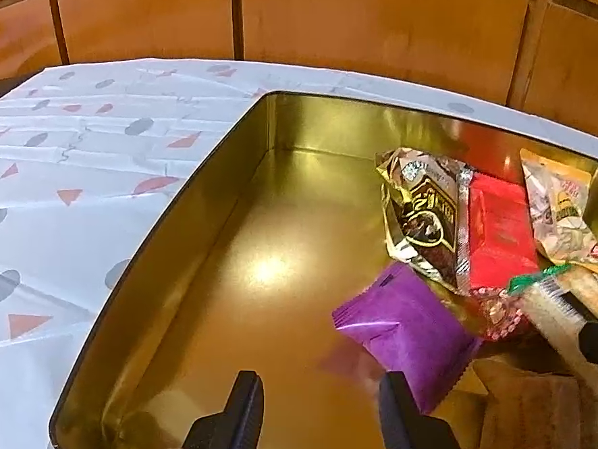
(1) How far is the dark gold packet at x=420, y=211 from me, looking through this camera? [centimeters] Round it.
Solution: about 23cm
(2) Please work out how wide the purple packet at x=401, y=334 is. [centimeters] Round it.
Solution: about 4cm
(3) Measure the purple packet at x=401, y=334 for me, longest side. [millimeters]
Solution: about 60mm
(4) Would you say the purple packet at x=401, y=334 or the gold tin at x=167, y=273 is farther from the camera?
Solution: the gold tin
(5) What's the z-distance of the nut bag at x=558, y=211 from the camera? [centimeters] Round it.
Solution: about 24cm
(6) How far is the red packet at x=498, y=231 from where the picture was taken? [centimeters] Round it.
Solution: about 25cm
